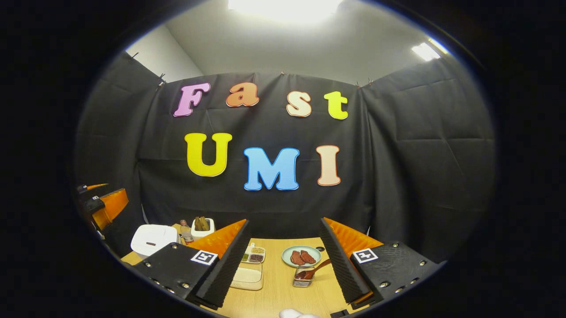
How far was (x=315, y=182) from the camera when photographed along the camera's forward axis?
903 millimetres

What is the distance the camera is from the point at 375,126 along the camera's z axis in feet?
2.99

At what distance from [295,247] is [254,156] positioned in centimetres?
65.2

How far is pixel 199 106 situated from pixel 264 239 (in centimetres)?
109.0

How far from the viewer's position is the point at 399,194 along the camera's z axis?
649 millimetres

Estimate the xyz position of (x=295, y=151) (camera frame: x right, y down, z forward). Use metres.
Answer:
(0.069, -0.077, 0.907)

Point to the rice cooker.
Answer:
[151, 239]

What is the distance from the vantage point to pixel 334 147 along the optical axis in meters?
0.94

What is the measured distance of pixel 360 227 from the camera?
819 millimetres

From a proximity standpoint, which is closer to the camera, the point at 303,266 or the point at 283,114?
the point at 303,266

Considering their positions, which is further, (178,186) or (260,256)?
(178,186)

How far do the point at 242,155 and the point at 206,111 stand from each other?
1.489 feet

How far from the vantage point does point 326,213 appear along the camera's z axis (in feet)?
2.88

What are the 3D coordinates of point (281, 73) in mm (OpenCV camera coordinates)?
(-24, -828, 972)

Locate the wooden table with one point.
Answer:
(278, 296)

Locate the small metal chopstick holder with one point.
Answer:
[303, 278]

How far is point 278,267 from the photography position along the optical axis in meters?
0.48

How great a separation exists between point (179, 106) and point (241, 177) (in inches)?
30.87

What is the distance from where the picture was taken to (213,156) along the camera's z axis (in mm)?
809

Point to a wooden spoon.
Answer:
(317, 268)
